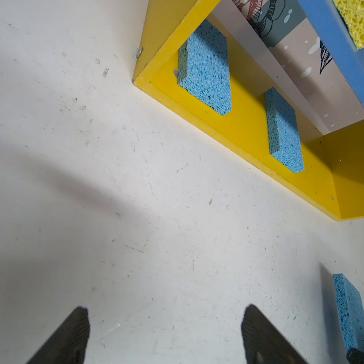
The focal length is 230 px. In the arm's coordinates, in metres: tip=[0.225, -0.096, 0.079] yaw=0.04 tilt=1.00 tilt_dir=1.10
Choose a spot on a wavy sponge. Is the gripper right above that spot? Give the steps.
Wavy sponge: pixel (355, 16)
Where the gripper would land: (94, 303)
Offset right in the picture ≈ 0.126 m
Offset up in the picture ≈ 0.189 m
Picture right, in the arm's axes = (cos(yaw), sin(yaw)) = (cos(0.04), sin(0.04)) = (0.999, 0.040)
Picture up, in the arm's axes = (-sin(yaw), cos(yaw)) = (-0.040, 0.999)
Move = offset right × picture right + offset up × picture up = 0.126 × (0.999, 0.040) + 0.189 × (-0.040, 0.999) = (0.118, 0.194) m
Goal = tip + move = (0.225, -0.096) + (0.118, 0.194) = (0.343, 0.098) m
Distance to move = √(0.118² + 0.194²) = 0.227 m
Lined up (within 0.02 m)? 0.227 ≥ 0.02, so no
